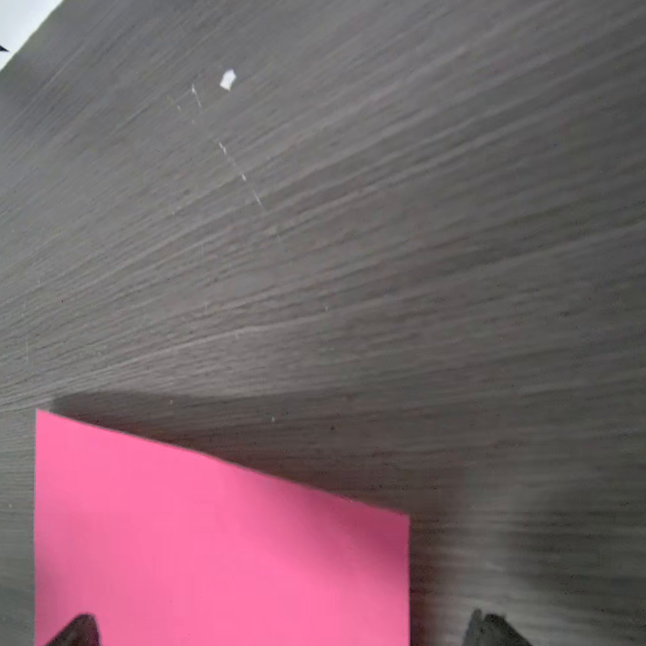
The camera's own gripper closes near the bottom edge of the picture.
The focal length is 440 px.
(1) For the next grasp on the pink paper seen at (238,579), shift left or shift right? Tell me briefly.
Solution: Looks like left.
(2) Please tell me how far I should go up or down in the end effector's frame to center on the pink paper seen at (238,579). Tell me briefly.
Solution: The gripper should go 1.6 in down.
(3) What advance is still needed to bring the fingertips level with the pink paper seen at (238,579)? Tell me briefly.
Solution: Roughly 2.0 in.
